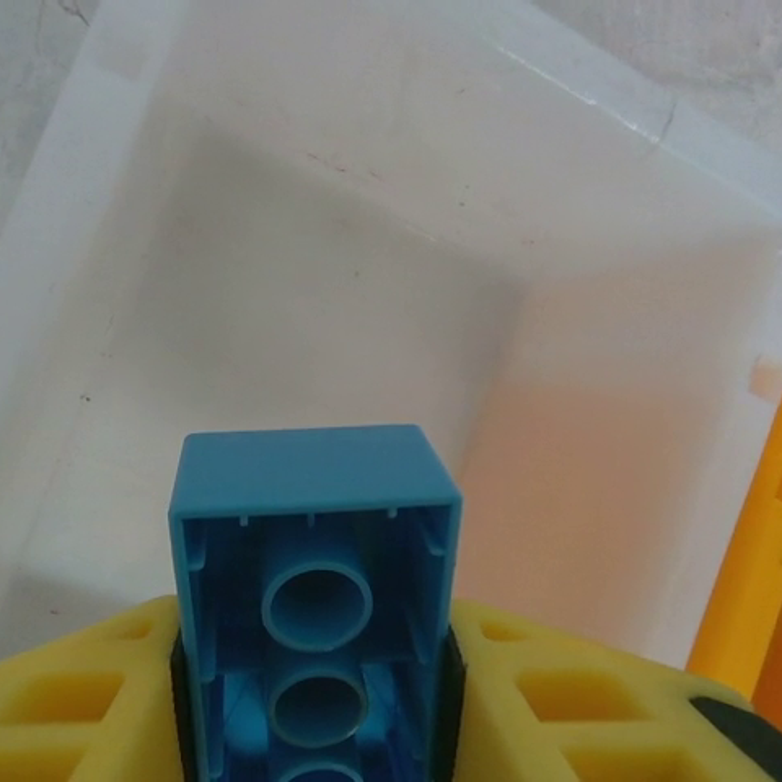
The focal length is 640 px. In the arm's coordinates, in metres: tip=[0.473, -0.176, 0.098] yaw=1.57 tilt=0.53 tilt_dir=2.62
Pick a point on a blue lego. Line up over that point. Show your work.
Blue lego: pixel (318, 497)
Where the gripper would land: (317, 635)
Offset right in the image ≈ -0.007 m
Offset up in the image ≈ 0.024 m
Image right, in the arm's axes = (cos(yaw), sin(yaw)) = (cos(1.57), sin(1.57)) = (0.001, 1.000)
Image up, in the arm's axes = (-sin(yaw), cos(yaw)) = (-1.000, 0.001)
Move = offset right * image right + offset up * image up = -0.007 * (0.001, 1.000) + 0.024 * (-1.000, 0.001) = (-0.024, -0.007) m
New position = tip + move = (0.473, -0.176) + (-0.024, -0.007) = (0.449, -0.183) m
Distance to move = sqrt((-0.024)^2 + (-0.007)^2) = 0.025 m
Lined up to begin with (within 0.02 m)? 0.025 >= 0.02, so no
